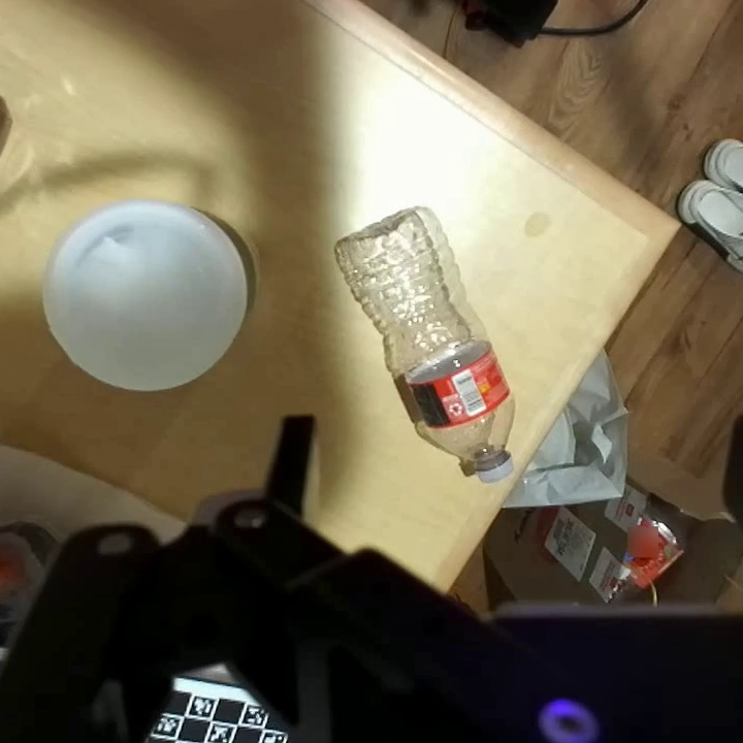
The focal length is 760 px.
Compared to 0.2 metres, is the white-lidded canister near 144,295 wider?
no
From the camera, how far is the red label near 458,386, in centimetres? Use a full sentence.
Along the camera's viewing axis, the red label near 458,386 is 52.1 centimetres out.
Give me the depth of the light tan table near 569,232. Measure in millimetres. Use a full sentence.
The distance from the camera to the light tan table near 569,232 is 565 millimetres.
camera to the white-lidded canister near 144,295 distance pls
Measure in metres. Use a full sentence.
From where the picture was taken, the white-lidded canister near 144,295 is about 0.326 metres away.
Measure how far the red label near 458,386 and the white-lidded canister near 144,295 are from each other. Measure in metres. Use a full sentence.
The direct distance between the red label near 458,386 and the white-lidded canister near 144,295 works out to 0.252 metres.
